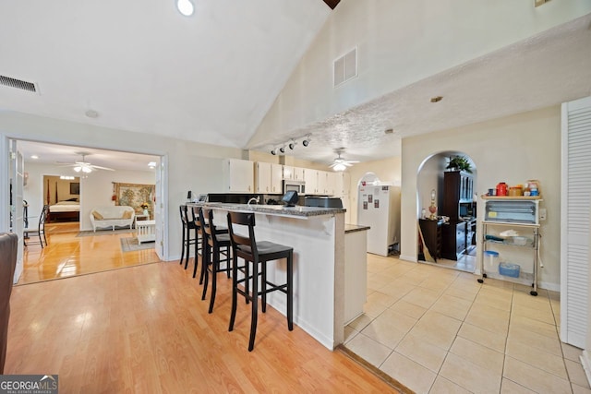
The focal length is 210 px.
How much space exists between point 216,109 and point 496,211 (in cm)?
477

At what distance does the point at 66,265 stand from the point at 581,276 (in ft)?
21.8

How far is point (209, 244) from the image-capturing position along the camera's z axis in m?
2.59

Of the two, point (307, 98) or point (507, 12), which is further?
point (307, 98)

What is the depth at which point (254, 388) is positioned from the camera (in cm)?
137

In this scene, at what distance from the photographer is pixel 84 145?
3320mm

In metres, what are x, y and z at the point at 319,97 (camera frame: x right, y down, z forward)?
(0.35, -1.44, 3.09)

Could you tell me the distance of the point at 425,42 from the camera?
2.06 m

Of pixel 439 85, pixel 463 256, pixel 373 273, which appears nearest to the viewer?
pixel 439 85

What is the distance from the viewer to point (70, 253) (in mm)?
4504

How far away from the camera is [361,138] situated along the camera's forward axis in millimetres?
4062

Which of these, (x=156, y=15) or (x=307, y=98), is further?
(x=307, y=98)

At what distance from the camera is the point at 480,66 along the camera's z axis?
193 cm

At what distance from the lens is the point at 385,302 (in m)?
2.49

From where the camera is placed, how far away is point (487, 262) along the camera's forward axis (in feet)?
10.9

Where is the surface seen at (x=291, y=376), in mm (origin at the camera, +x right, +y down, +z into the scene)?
(-29, 1233, 1469)

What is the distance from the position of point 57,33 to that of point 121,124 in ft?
4.44

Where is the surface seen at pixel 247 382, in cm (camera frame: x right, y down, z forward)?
(-32, 123, 142)

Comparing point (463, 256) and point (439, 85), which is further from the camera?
point (463, 256)

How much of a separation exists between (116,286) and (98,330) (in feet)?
3.74

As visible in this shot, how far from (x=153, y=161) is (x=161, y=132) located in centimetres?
281

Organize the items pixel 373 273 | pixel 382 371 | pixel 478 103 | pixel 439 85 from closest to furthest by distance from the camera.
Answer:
pixel 382 371, pixel 439 85, pixel 478 103, pixel 373 273

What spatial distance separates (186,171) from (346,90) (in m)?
3.34
